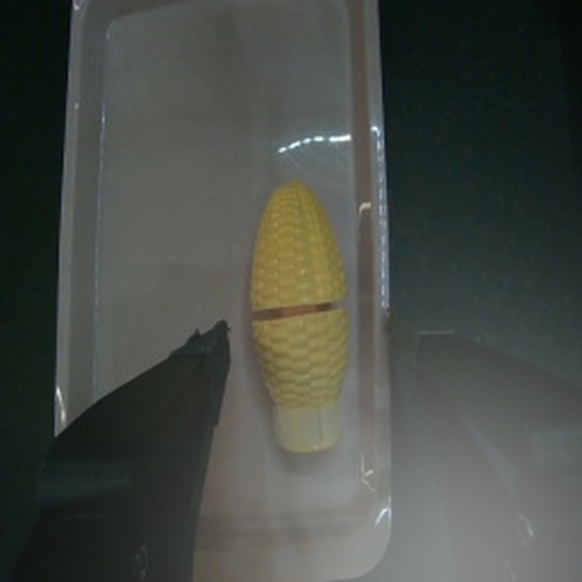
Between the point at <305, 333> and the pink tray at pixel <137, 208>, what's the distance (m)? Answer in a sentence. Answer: The 3D distance between the point at <305, 333> and the pink tray at pixel <137, 208> comes to 0.095 meters.
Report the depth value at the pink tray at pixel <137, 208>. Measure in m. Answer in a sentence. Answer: The estimated depth of the pink tray at pixel <137, 208> from the camera is 0.167 meters.
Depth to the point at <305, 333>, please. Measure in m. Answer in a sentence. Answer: In camera coordinates, the point at <305, 333> has a depth of 0.130 meters.
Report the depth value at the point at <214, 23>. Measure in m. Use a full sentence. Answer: The camera's distance to the point at <214, 23> comes out to 0.175 meters.
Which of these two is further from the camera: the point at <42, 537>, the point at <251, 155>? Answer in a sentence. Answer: As for the point at <42, 537> and the point at <251, 155>, the farther away is the point at <251, 155>.
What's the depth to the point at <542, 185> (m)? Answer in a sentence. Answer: Seen from the camera, the point at <542, 185> lies at a depth of 0.158 meters.
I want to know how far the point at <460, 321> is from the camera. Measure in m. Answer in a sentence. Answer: Measured from the camera, the point at <460, 321> is 0.153 meters away.
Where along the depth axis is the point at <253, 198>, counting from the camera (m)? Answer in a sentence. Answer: From the viewpoint of this photo, the point at <253, 198> is 0.164 meters away.
